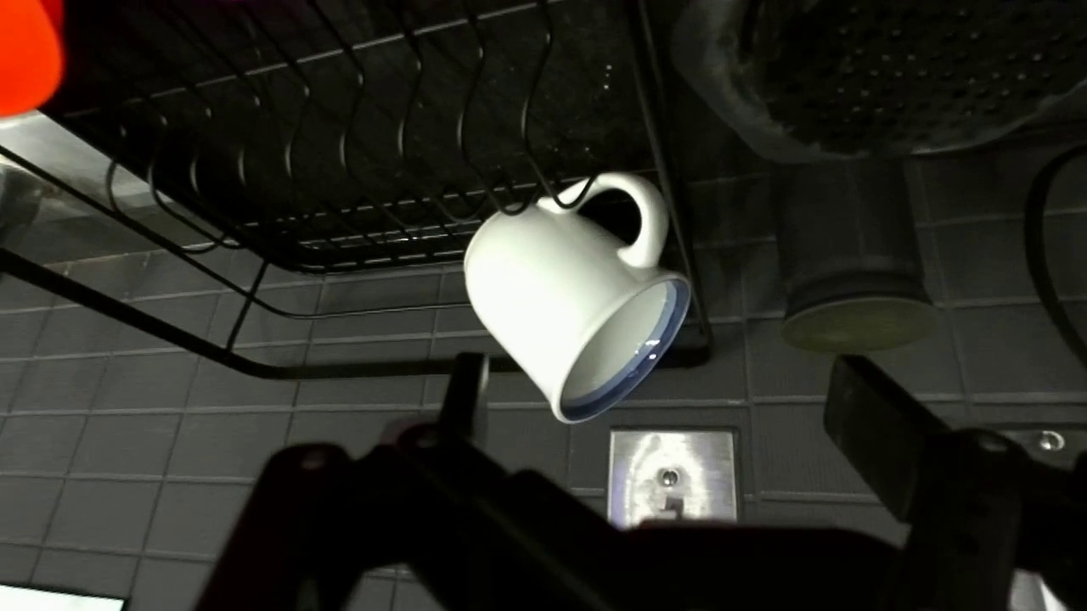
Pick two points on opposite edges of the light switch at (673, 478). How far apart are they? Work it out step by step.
Actual span ≈ 6.7 cm
Opposite edges: (607, 478), (738, 479)
Apparent span = √((738 − 607)² + (479 − 478)²) = 131 px
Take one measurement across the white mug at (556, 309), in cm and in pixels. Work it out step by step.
Actual span ≈ 9.1 cm
Opposite edges: (491, 334), (666, 270)
Apparent span = √((666 − 491)² + (334 − 270)²) = 186 px
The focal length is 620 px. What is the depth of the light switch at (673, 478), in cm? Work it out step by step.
Distance = focal length × actual span ÷ apparent span = 620 × 6.7 ÷ 131 = 31.7 cm
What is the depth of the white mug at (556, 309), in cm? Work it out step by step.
Distance = focal length × actual span ÷ apparent span = 620 × 9.1 ÷ 186 = 30.3 cm
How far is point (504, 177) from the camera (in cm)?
33.7
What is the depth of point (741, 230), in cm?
36.5
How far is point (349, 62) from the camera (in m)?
0.263
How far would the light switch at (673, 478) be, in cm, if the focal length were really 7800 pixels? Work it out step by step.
Distance = focal length × actual span ÷ apparent span = 7800 × 6.7 ÷ 131 = 398.9 cm
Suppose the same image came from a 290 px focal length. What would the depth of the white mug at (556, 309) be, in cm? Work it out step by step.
Distance = focal length × actual span ÷ apparent span = 290 × 9.1 ÷ 186 = 14.2 cm
